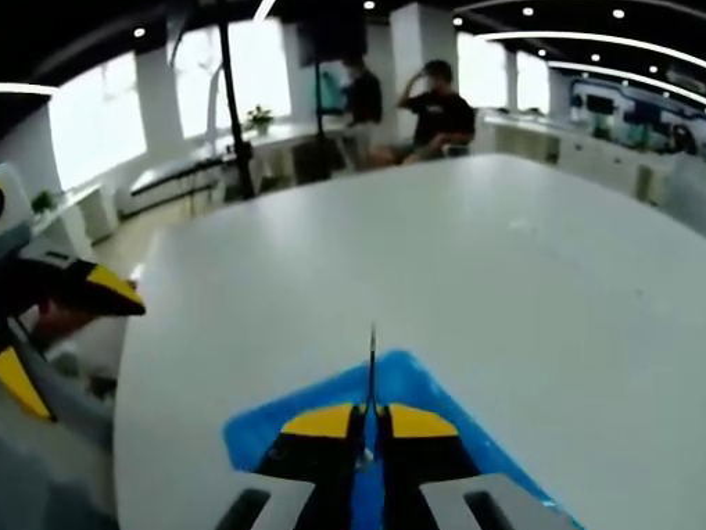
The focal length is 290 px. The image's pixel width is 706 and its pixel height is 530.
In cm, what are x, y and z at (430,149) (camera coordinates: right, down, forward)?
(53.1, -80.1, 186.6)

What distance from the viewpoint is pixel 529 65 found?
4060 mm

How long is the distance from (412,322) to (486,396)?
103mm

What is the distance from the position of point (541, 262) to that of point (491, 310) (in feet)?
0.45

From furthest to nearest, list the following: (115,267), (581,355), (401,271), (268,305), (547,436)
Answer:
(115,267) > (401,271) > (268,305) > (581,355) > (547,436)

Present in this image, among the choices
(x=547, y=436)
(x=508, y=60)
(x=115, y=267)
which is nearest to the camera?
(x=547, y=436)

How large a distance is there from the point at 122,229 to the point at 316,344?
4042 millimetres

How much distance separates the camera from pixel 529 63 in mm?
4032

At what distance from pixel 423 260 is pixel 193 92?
3983mm

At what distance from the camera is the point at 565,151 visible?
188.2 centimetres

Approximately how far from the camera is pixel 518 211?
486mm

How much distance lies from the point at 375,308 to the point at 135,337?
290 mm

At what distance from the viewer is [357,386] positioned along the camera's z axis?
17.1 centimetres

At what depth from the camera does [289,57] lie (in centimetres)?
315.6

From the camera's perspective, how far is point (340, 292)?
32.9 centimetres

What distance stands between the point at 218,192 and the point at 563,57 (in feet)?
21.05

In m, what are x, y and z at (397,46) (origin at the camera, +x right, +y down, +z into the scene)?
(0.543, -2.852, 3.026)

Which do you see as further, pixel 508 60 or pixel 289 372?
pixel 508 60

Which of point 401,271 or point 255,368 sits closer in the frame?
point 255,368

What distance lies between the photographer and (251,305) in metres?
0.32

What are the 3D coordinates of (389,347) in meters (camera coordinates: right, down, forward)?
(0.031, 0.073, 0.252)

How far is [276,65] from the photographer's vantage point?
315.6 cm

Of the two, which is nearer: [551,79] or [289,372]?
[289,372]
